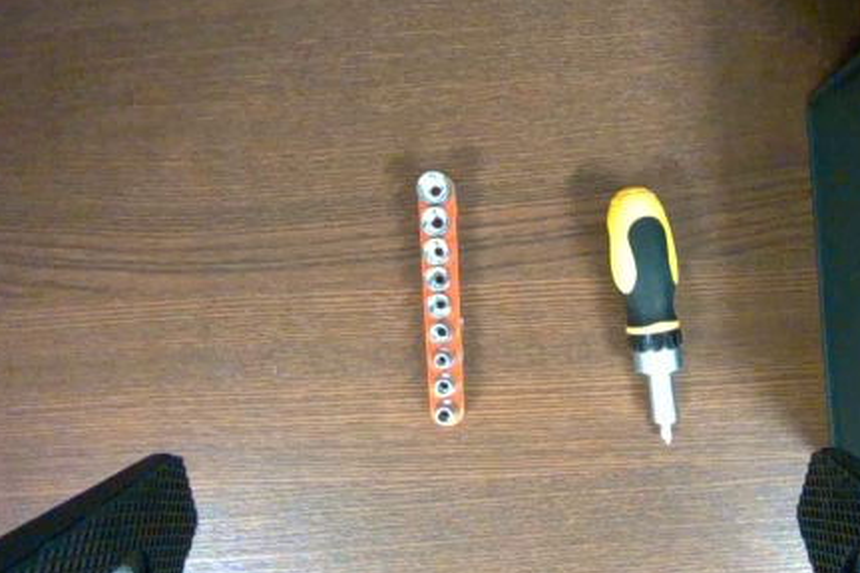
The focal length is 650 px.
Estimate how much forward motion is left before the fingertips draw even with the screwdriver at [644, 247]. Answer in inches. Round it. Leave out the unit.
8
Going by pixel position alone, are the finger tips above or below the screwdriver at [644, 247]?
below
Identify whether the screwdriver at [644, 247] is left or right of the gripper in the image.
right
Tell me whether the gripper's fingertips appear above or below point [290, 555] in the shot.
above
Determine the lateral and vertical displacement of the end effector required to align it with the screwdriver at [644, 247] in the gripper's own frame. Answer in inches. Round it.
right 3, then down 2
